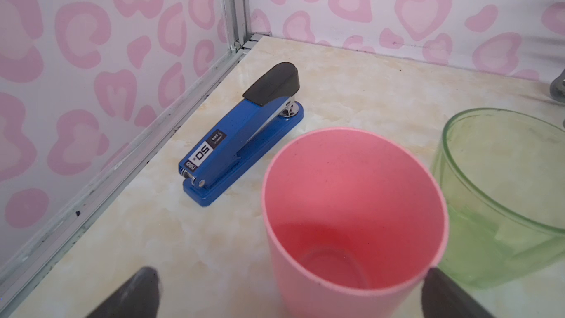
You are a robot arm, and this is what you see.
Measured against the pink cup, the blue stapler falls to the left in the image.
Vertical direction of the blue stapler from the pink cup in the frame: up
